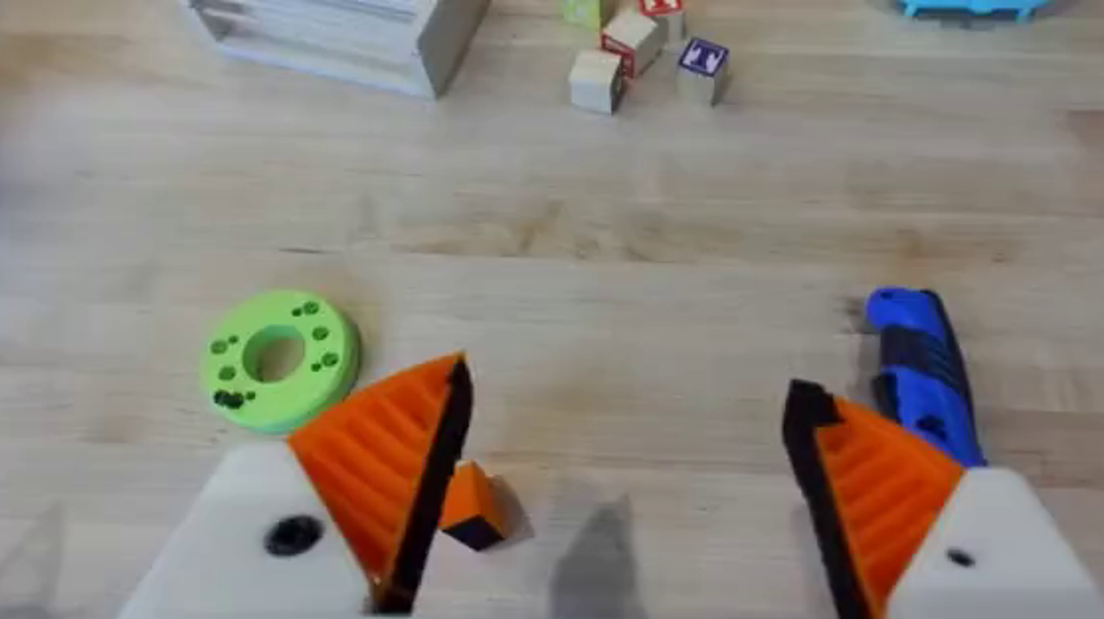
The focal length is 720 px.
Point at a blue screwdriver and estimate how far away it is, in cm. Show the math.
Pixel: (924, 366)
Opposite edges: (874, 389), (964, 370)
Span in pixels = sqrt((964 - 874)^2 + (389 - 370)^2) = 92 px
Physical span ≈ 5.0 cm
Distance from the camera = focal length * physical span / span in pixels = 720 * 5.0 / 92 = 39.1 cm
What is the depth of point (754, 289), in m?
0.46
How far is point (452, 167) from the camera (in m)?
0.51
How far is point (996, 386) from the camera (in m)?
0.44
